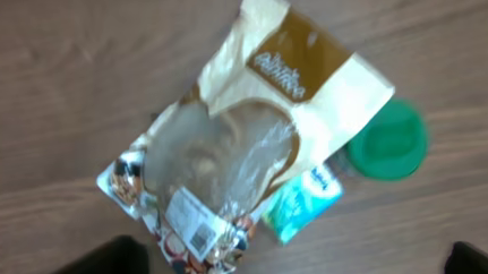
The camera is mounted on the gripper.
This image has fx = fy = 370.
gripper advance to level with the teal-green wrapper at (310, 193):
7.7 inches
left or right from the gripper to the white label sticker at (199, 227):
Left
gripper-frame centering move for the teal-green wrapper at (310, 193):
Right 0.6 inches; down 4.8 inches
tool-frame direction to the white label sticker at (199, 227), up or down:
Down
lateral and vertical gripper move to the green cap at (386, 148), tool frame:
Right 2.8 inches; down 2.6 inches
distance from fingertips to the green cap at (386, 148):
7.9 inches
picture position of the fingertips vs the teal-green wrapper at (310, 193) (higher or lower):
Lower
